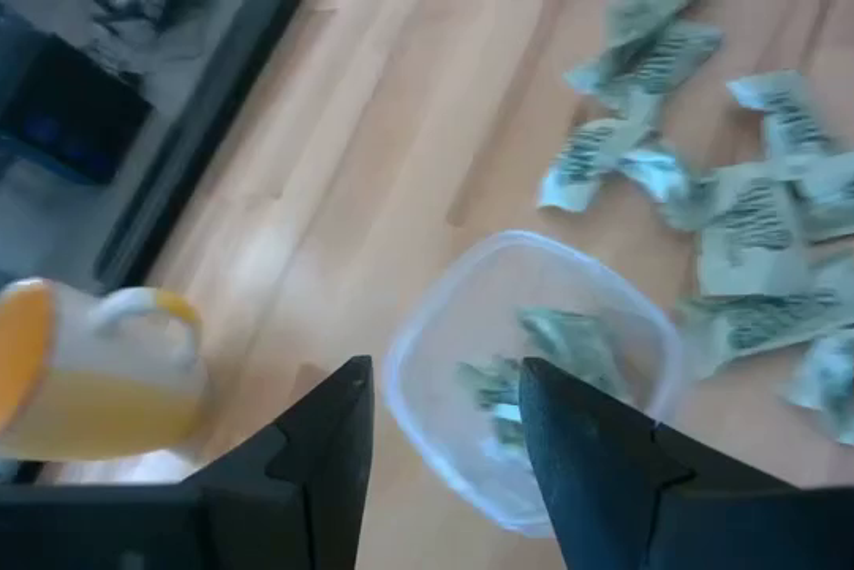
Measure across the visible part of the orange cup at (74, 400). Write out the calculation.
True span ≈ 8.3 cm
Edges: (70, 462), (83, 293)
Span in the image = √((83 − 70)² + (462 − 293)²) = 169 px
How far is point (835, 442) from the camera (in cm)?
16.0
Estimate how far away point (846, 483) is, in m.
0.156
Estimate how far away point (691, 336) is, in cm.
18.6
